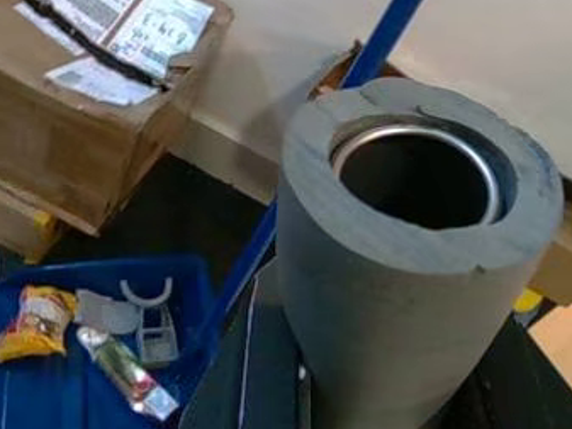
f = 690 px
Query: Looking from the camera, how much further away is the surface at (231, 68) than the broom handle seen at (416, 272) in metres? Digits only.
Result: 0.954
